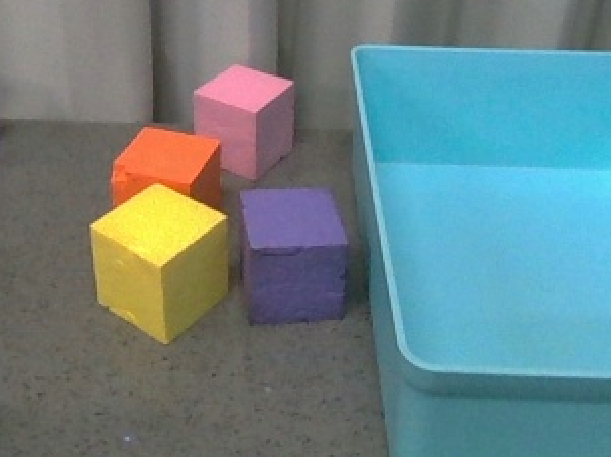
[request] What distance is the point at (327, 260) from the camera at? Use cm. Format: JSON
[reply] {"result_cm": 47.7}
[request] Is the gap between the camera and the point at (527, 439) smaller than 60 centimetres? Format: JSON
[reply] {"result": true}
[request] Assess if the point at (382, 276) is at a larger distance from the camera than the point at (597, 335). Format: JSON
[reply] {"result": false}
